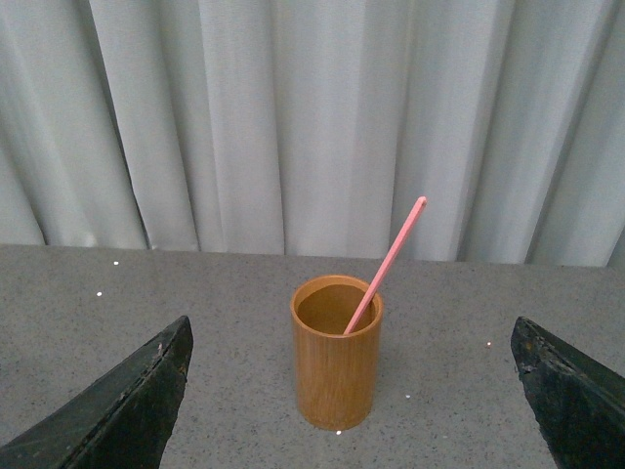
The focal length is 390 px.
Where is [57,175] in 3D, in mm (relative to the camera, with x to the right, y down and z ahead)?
(-399, -100, 602)

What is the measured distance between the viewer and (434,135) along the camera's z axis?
1.801 feet

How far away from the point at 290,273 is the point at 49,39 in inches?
17.26

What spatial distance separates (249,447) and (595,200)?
58.5cm

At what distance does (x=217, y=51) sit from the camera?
469 mm

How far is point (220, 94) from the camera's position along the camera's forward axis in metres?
0.50

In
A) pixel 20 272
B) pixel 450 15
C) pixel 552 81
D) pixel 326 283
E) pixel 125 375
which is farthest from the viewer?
pixel 20 272

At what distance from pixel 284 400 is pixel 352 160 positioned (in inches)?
12.78

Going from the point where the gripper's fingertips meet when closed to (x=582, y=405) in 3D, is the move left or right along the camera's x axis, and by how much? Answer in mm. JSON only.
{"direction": "right", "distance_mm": 46}

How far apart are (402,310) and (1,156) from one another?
63.9 centimetres

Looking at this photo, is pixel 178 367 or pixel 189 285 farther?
pixel 189 285

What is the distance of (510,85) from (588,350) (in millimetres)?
356

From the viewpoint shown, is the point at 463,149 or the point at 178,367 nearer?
the point at 178,367

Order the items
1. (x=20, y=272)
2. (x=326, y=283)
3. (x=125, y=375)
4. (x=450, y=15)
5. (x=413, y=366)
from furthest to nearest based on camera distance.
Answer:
(x=20, y=272)
(x=450, y=15)
(x=413, y=366)
(x=326, y=283)
(x=125, y=375)

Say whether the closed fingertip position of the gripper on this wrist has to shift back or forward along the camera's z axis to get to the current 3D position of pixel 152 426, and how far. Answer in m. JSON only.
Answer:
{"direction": "back", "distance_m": 0.021}

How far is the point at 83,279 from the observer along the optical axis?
0.58m

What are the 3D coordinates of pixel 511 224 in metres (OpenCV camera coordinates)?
(0.312, -0.024, 0.608)

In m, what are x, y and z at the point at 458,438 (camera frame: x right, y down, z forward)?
(0.140, 0.191, 0.370)

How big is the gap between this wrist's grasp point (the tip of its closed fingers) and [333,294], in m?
0.28

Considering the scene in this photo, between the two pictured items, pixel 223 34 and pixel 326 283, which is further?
pixel 223 34

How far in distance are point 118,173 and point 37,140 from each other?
0.441ft

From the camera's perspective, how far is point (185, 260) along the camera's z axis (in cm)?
62.3

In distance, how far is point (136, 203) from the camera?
613 millimetres

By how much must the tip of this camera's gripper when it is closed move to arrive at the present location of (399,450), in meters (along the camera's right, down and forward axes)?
(0.073, 0.175, 0.259)

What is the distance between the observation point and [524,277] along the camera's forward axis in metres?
0.59

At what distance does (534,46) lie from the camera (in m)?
0.50

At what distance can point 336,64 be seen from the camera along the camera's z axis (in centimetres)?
48.9
